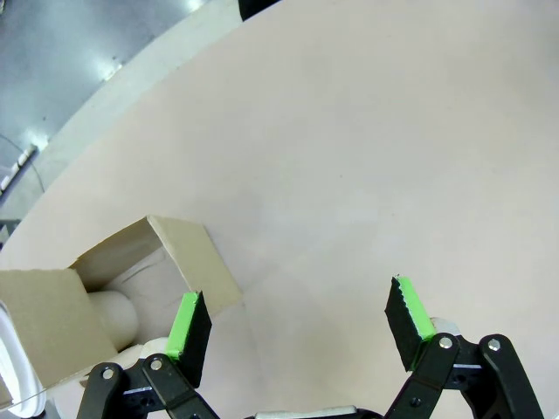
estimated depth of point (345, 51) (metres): 0.307
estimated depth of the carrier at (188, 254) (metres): 0.235
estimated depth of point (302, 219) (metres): 0.290
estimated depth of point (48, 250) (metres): 0.341
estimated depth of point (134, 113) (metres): 0.341
